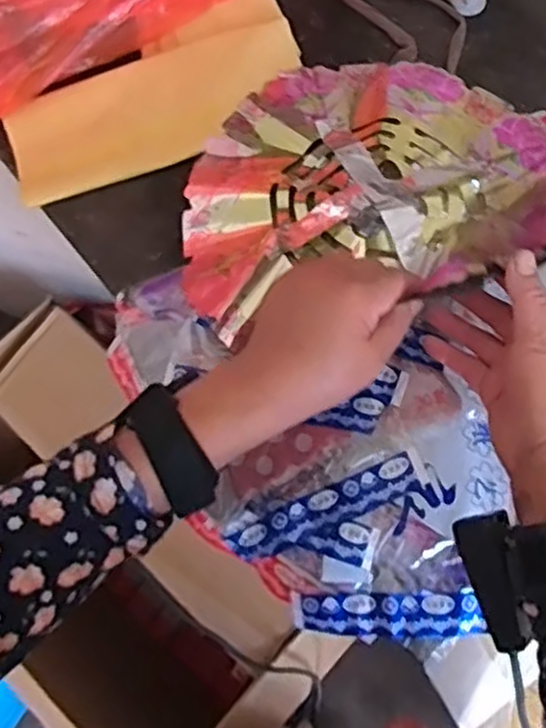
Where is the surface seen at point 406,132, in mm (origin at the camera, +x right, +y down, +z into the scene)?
(113, -198, 563)

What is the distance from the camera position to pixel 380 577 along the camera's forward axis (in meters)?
0.494

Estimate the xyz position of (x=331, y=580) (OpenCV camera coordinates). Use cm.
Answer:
(4.2, 13.3, 49.4)

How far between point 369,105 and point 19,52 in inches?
10.94

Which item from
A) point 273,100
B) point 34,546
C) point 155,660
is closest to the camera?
point 34,546

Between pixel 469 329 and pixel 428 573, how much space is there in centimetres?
16.2

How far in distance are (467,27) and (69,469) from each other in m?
0.512

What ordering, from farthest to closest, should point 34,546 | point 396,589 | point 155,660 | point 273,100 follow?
point 155,660 > point 273,100 > point 396,589 > point 34,546

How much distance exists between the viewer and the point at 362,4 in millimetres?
635

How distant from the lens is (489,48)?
60.1cm

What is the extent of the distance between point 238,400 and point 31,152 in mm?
356

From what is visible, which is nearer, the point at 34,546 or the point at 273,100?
the point at 34,546

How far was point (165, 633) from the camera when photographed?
1331 millimetres

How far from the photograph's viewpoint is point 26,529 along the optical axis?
14.92 inches

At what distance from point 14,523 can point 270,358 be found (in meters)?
0.143

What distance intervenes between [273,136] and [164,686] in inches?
32.67

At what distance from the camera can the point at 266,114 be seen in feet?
1.931

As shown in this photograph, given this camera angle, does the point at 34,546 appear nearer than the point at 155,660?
Yes

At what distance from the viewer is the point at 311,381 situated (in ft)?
1.324

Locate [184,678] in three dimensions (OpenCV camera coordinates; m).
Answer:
(-0.109, 0.417, 1.122)

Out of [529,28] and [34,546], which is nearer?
[34,546]

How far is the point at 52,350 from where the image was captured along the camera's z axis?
1018mm

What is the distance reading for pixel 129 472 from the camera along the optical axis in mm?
390
